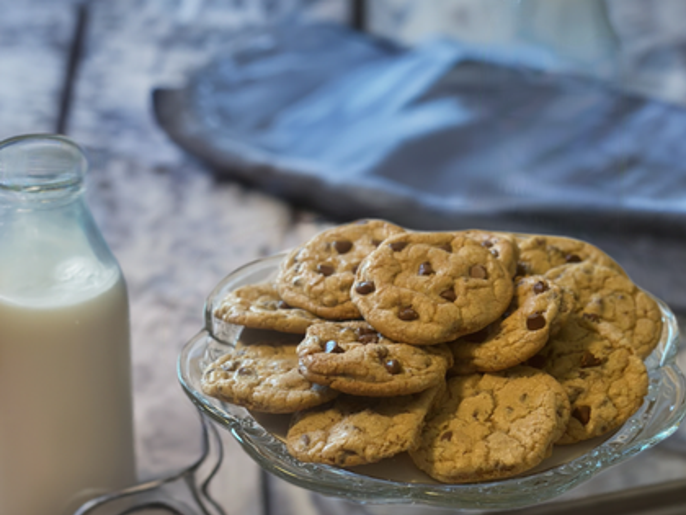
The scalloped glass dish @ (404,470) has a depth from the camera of 65.9 centimetres.
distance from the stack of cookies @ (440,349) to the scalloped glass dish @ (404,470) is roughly 5.3 centimetres
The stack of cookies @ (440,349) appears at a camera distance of 66.8 centimetres.
